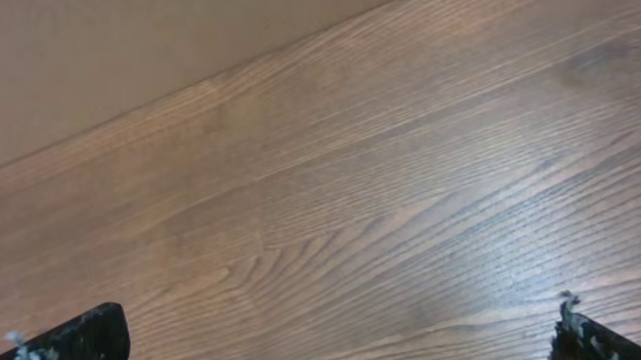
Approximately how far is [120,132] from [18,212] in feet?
0.619

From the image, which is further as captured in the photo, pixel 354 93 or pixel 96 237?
pixel 96 237

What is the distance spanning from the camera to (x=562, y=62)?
0.448 meters

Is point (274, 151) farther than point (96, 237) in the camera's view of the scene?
No

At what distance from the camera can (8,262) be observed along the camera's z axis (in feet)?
2.030

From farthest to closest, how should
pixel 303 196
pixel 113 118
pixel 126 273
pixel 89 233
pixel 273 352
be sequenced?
pixel 113 118 → pixel 89 233 → pixel 126 273 → pixel 303 196 → pixel 273 352

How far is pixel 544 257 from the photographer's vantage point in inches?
15.85

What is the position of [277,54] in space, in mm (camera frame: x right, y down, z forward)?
(-55, -164, 573)

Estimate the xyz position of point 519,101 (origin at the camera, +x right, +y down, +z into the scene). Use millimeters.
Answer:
(212, -84, 452)

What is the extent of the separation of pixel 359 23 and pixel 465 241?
299 mm

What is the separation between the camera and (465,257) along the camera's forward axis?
0.426m

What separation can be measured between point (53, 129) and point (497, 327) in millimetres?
619

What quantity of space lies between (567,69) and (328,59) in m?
0.273

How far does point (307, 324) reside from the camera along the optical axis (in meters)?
0.460

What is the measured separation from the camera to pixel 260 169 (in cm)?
53.2

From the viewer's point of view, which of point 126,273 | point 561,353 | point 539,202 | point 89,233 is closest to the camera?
point 561,353

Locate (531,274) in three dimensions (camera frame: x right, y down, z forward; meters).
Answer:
(0.200, 0.090, 0.402)

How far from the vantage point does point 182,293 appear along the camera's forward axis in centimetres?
51.8

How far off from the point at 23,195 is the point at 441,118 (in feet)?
1.937

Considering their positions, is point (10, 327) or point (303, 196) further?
point (10, 327)

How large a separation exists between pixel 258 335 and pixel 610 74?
45.9 centimetres

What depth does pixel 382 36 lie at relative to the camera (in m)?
0.529

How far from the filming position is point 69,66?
526 millimetres
